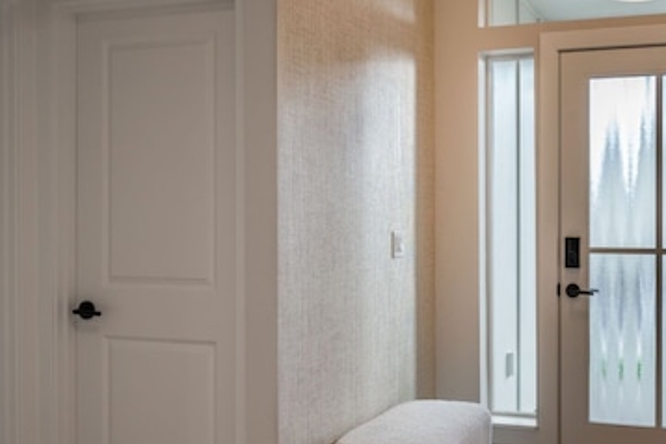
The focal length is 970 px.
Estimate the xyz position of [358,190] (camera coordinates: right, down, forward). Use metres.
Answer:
(0.09, -0.12, 3.57)

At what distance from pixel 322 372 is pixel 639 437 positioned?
1.64m

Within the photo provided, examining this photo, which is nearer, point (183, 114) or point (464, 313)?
point (183, 114)

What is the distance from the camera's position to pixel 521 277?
448 centimetres

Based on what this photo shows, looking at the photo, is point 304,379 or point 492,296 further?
point 492,296

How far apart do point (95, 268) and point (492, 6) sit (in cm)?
221

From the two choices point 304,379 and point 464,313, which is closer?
point 304,379

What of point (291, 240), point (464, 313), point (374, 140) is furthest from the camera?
point (464, 313)

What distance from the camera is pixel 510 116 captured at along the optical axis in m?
4.47

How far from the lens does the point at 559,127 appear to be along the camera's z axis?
167 inches

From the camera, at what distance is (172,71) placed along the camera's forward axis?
130 inches

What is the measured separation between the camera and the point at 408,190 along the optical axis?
162 inches

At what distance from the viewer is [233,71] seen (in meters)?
3.21

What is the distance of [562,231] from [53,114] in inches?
86.6

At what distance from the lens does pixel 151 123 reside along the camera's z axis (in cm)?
332

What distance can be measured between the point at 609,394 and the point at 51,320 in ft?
7.69

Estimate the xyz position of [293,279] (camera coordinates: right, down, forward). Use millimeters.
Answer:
(-125, 180, 3027)

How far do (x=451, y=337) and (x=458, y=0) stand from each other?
1.54 meters

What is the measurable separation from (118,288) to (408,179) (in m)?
1.37

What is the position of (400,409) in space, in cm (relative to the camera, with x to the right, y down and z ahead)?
(26, 72, 370)

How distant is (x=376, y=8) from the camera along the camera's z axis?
12.3 ft

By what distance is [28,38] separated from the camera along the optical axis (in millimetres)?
3322

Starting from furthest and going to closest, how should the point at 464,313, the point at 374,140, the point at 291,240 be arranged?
the point at 464,313, the point at 374,140, the point at 291,240
